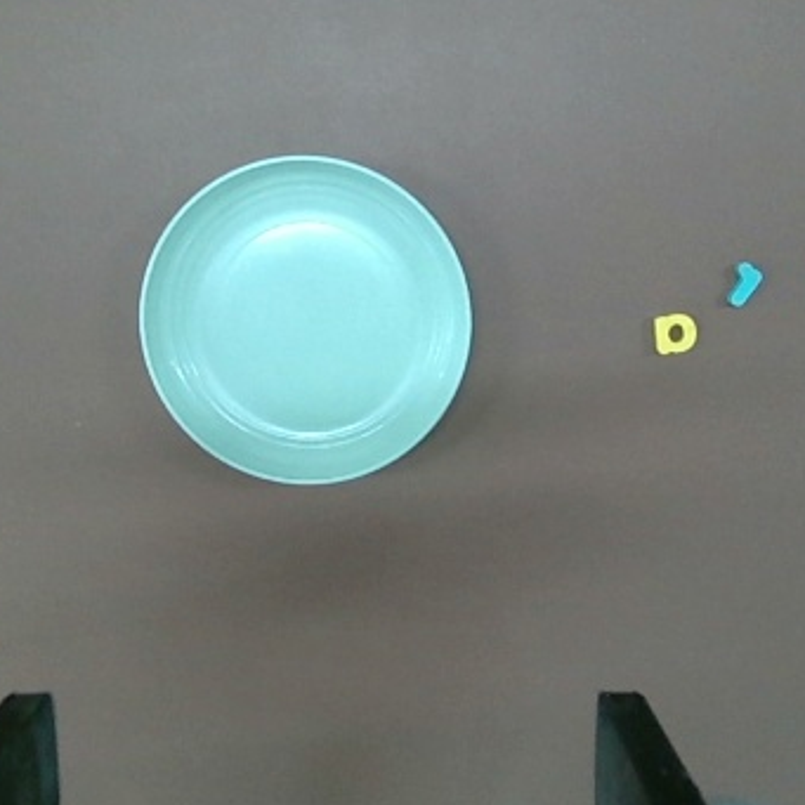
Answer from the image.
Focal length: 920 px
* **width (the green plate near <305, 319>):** 19.9 centimeters
